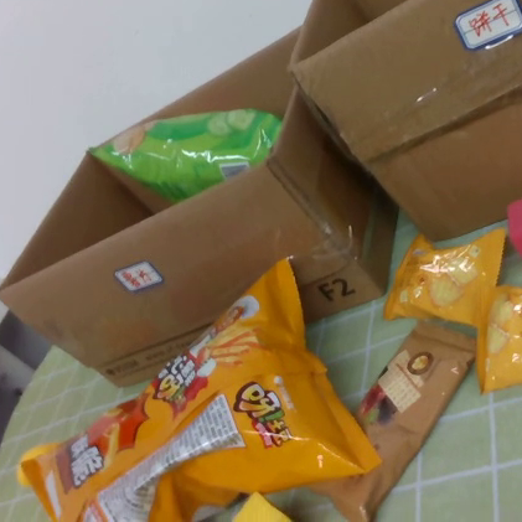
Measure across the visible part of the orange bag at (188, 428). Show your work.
True span ≈ 21.5 cm
Edges: (39, 498), (324, 366)
Apparent span = √((324 − 39)² + (498 − 366)²) = 314 px
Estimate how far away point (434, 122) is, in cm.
50.4
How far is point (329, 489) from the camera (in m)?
0.467
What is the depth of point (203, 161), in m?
0.666
